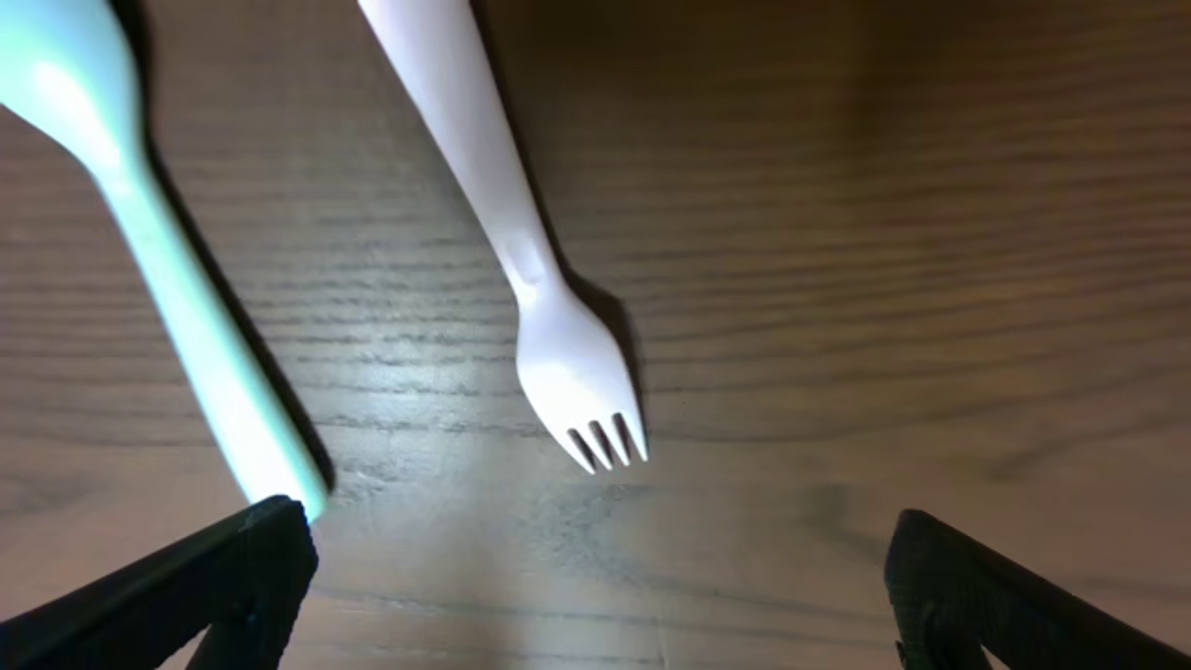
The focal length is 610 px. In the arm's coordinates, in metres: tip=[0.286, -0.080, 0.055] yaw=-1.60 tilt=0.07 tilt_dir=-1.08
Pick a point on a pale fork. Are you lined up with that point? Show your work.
Pale fork: pixel (572, 371)
Where the gripper would land: (577, 382)
Offset right in the image ≈ -0.001 m
Offset up in the image ≈ 0.003 m
Image right, in the arm's axes = (cos(yaw), sin(yaw)) = (cos(-1.60), sin(-1.60)) = (-0.029, -1.000)
Image up, in the arm's axes = (-sin(yaw), cos(yaw)) = (1.000, -0.029)
Move = offset right × image right + offset up × image up = -0.001 × (-0.029, -1.000) + 0.003 × (1.000, -0.029) = (0.003, 0.001) m
Goal = tip + move = (0.286, -0.080) + (0.003, 0.001) = (0.289, -0.079) m
Length of the move = √(0.003² + 0.001²) = 0.003 m
Lined up (within 0.02 m)? 0.003 < 0.02, so yes
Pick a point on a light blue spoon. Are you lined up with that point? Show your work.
Light blue spoon: pixel (67, 73)
Where the gripper would land: (577, 382)
Offset right in the image ≈ -0.101 m
Offset up in the image ≈ 0.071 m
Image right, in the arm's axes = (cos(yaw), sin(yaw)) = (cos(-1.60), sin(-1.60)) = (-0.029, -1.000)
Image up, in the arm's axes = (-sin(yaw), cos(yaw)) = (1.000, -0.029)
Move = offset right × image right + offset up × image up = -0.101 × (-0.029, -1.000) + 0.071 × (1.000, -0.029) = (0.074, 0.099) m
Goal = tip + move = (0.286, -0.080) + (0.074, 0.099) = (0.360, 0.019) m
Length of the move = √(0.074² + 0.099²) = 0.124 m
Lined up (within 0.02 m)? 0.124 ≥ 0.02, so no
